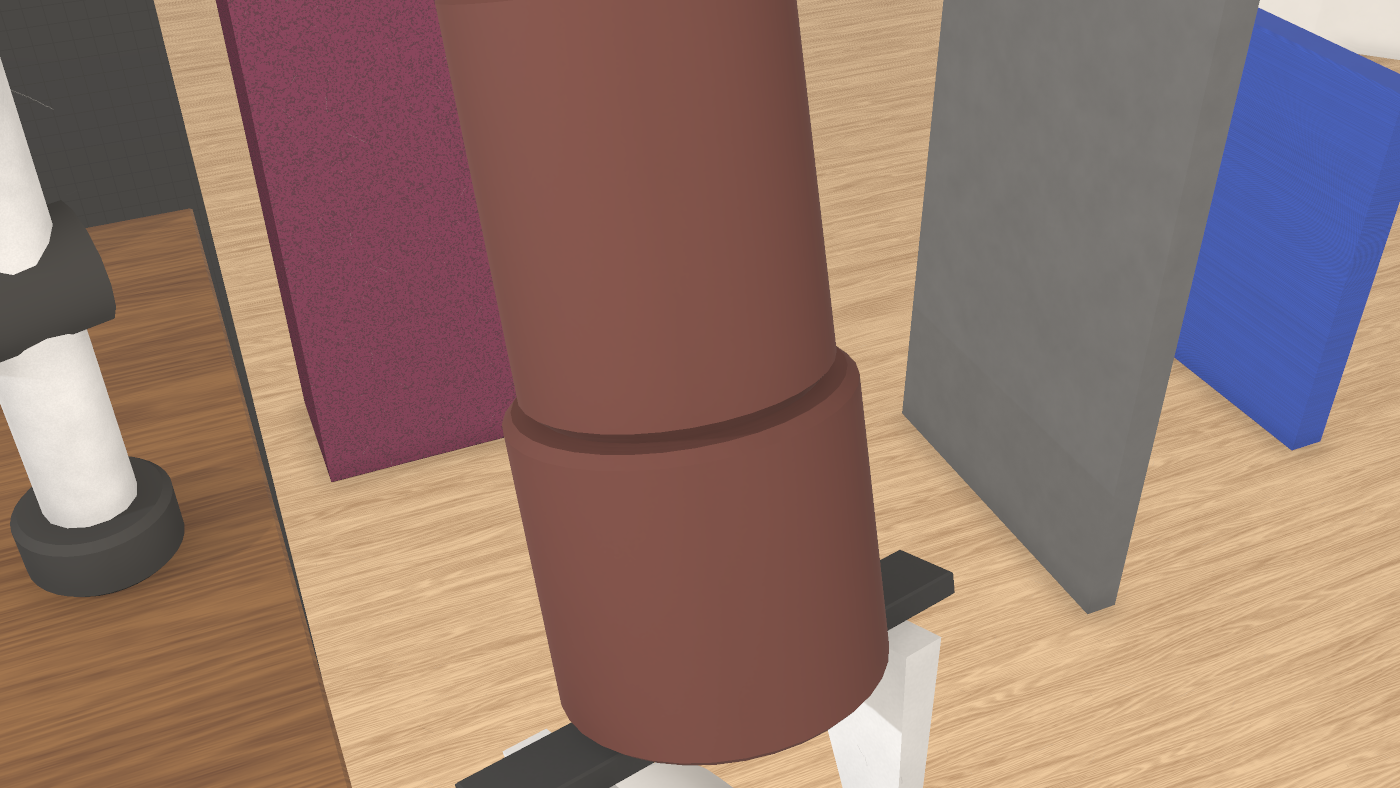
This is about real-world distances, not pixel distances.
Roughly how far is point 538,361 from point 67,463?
501 mm

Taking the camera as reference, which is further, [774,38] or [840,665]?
[840,665]

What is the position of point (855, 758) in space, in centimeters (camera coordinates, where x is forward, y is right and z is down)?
(31.4, 3.6, 8.4)

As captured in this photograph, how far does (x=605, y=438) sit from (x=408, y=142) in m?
1.611

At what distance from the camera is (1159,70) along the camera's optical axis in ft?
4.610

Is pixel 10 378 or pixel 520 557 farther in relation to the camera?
pixel 520 557

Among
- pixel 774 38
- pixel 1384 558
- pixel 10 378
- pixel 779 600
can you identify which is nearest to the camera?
pixel 774 38

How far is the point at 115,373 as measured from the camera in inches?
33.09

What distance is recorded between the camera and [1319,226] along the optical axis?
189.7 cm

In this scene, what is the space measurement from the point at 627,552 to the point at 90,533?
0.523 meters

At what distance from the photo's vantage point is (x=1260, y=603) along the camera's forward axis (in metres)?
1.800

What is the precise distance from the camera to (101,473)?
66.4 cm

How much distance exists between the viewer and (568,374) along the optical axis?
0.751 feet

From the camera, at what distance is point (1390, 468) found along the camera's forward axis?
6.637ft

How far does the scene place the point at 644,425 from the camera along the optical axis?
0.228 m

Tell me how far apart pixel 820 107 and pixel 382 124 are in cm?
151.3

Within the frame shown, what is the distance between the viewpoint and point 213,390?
82.5 cm

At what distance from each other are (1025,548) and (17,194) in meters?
1.534

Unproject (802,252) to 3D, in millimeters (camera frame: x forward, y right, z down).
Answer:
(231, 17, -24)

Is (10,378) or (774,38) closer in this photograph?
(774,38)

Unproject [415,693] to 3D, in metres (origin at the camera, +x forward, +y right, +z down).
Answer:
(1.685, -0.351, 0.369)

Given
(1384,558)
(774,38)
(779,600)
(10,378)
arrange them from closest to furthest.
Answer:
(774,38), (779,600), (10,378), (1384,558)

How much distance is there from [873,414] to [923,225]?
344 mm
